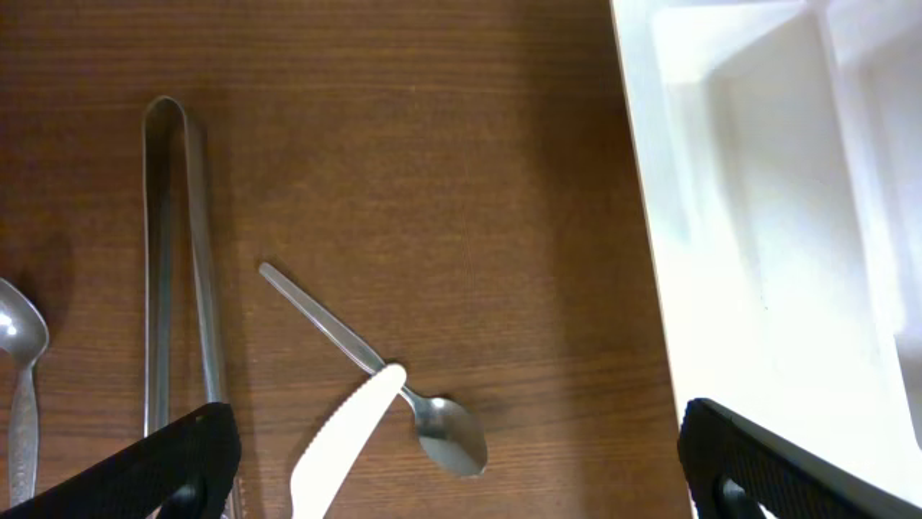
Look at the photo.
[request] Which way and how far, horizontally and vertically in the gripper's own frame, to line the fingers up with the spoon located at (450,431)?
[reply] Move the gripper 0.5 centimeters left and 9.2 centimeters down.
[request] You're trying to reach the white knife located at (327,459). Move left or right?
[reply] The white knife located at (327,459)? left.
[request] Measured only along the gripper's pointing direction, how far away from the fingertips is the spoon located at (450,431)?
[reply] Still 8.7 centimeters.
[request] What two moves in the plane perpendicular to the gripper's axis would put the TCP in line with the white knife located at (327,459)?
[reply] Shift 6.2 centimeters left and 10.6 centimeters down.
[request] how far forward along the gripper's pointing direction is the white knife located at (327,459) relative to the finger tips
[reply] Around 8.4 centimeters forward.
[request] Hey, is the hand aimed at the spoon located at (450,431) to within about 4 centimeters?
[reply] no
